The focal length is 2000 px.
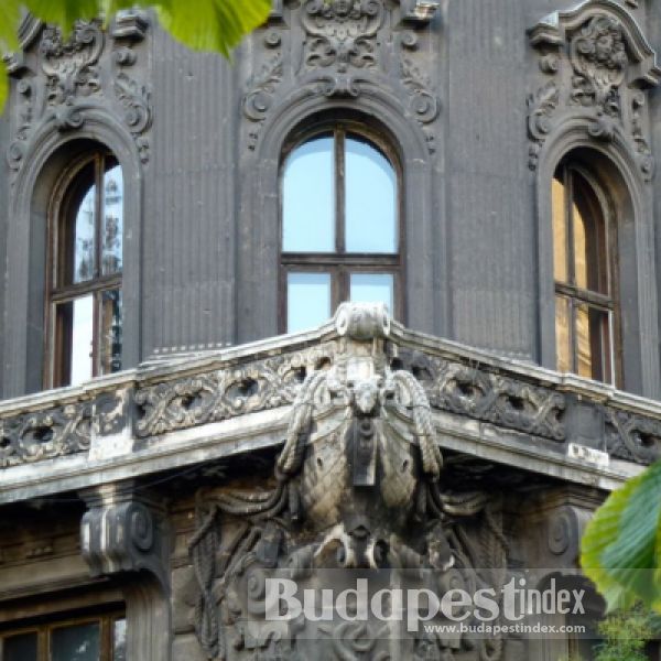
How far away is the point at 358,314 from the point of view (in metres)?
17.2

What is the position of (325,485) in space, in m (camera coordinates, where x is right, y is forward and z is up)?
(-0.04, 17.41, -1.35)

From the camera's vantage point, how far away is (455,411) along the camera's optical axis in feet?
59.7

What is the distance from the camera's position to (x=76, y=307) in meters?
21.2

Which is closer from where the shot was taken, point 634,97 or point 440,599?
point 440,599

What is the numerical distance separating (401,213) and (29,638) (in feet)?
19.0

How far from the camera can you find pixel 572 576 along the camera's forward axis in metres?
19.3

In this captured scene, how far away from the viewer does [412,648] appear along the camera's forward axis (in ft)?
59.6

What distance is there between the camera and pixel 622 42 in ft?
71.5

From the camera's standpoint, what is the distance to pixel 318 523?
17828 mm

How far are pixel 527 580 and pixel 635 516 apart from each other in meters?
16.0

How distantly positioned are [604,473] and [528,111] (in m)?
4.13

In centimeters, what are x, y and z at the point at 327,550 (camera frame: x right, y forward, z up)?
(-2, 1784, -196)

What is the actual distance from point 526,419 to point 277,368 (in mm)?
2520

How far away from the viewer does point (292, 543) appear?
18.3 metres

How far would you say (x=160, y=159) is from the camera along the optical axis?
2067 cm

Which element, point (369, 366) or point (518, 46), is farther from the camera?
point (518, 46)

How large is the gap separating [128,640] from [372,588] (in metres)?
2.71

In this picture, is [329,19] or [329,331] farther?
[329,19]

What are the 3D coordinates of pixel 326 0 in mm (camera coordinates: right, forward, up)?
(-10, 5387, 890)

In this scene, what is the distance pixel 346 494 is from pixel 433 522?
1295 millimetres
